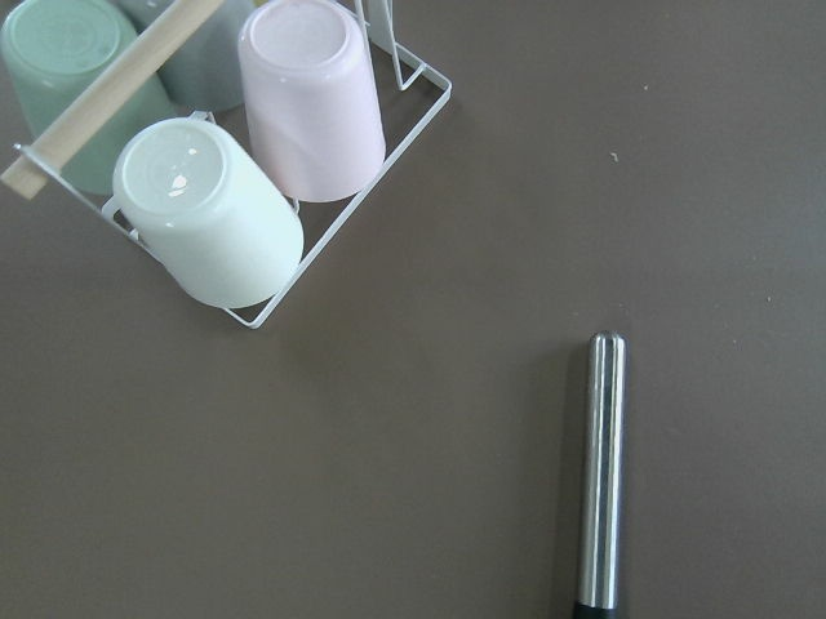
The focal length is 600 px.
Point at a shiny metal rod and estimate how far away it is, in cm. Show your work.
Pixel: (607, 351)
Edge pixels: (584, 469), (620, 470)
Size in pixels = √((620 − 584)² + (470 − 469)²) = 36 px
Actual size ≈ 2.3 cm
Depth = focal length × actual size ÷ size in pixels = 600 × 2.3 ÷ 36 = 38.3 cm
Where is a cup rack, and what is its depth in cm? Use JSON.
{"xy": [377, 22], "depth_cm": 45.0}
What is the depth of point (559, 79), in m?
0.45
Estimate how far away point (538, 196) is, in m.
0.43
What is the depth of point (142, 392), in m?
0.40
